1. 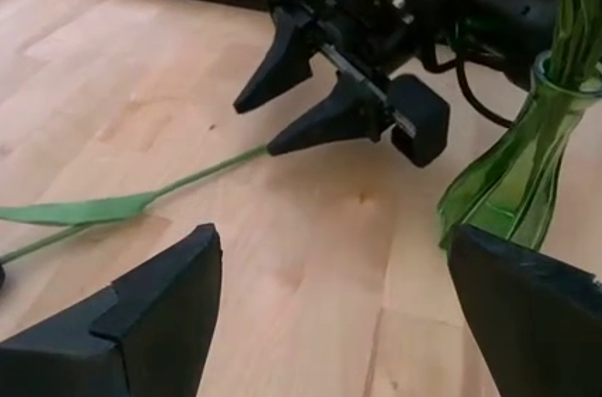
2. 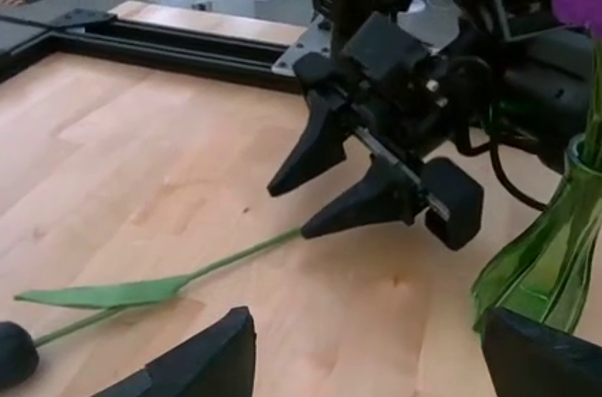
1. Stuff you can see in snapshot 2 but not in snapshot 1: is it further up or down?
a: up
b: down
a
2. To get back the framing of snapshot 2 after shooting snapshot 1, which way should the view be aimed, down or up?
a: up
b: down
a
